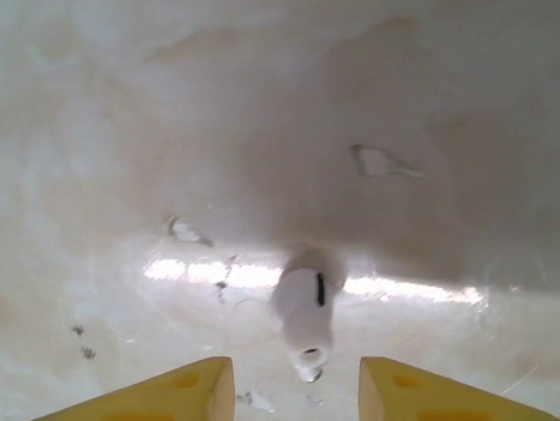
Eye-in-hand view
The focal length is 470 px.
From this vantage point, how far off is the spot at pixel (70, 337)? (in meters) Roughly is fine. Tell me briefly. The camera sees the spot at pixel (70, 337) at a depth of 0.14m.
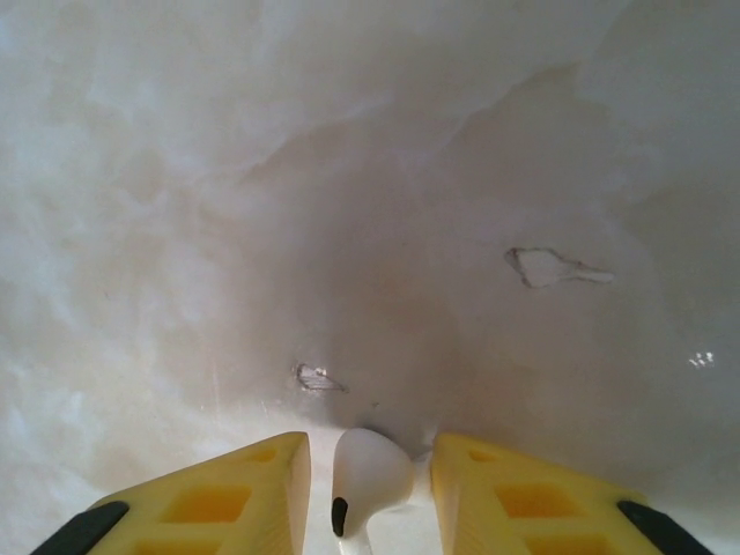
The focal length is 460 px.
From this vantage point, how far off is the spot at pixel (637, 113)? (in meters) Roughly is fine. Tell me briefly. The camera sees the spot at pixel (637, 113) at a depth of 0.06m.
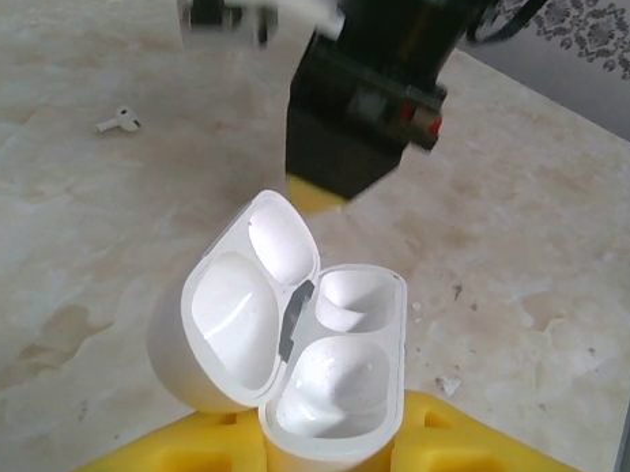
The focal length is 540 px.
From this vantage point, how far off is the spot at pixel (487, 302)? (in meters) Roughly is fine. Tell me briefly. The camera sees the spot at pixel (487, 302) at a depth of 0.37m.
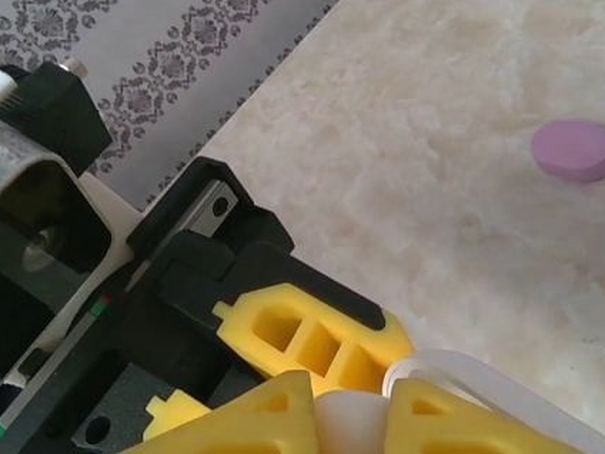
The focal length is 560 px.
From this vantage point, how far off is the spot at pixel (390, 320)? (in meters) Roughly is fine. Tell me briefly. The camera sees the spot at pixel (390, 320) at a depth of 0.13m.
